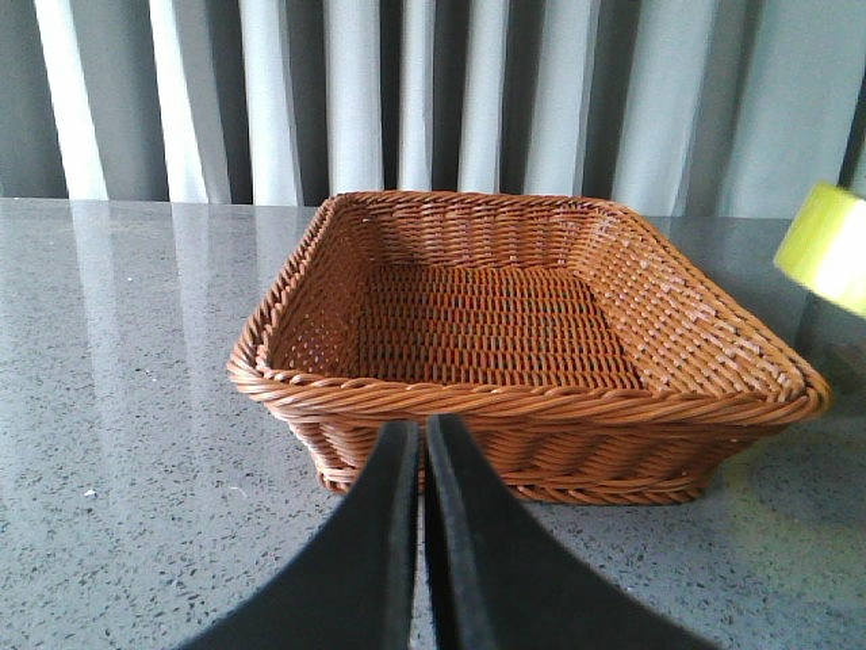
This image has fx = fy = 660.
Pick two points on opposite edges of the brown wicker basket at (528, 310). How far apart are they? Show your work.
Real span: about 24.1 cm
Edge pixels: (241, 334), (805, 360)
Span in the image = sqrt((805 - 241)^2 + (360 - 334)^2) = 565 px
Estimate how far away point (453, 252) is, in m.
0.551
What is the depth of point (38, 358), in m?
0.411
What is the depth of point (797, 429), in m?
0.346
